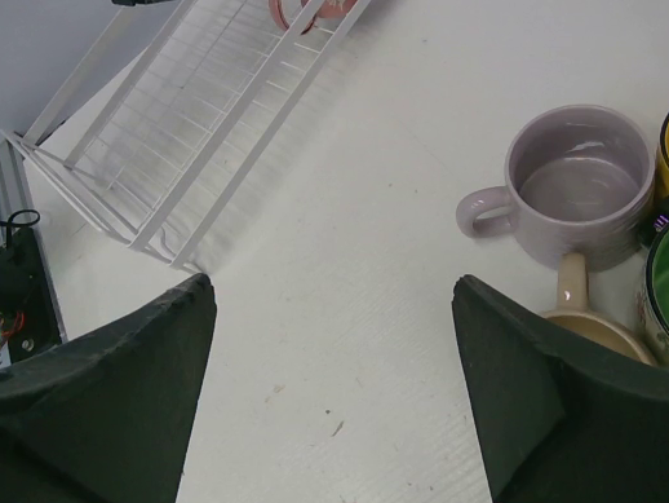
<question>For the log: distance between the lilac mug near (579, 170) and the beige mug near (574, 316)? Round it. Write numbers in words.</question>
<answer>six inches</answer>
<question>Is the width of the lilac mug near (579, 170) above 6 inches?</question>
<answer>no</answer>
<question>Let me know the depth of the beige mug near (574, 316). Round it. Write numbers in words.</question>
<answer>twelve inches</answer>
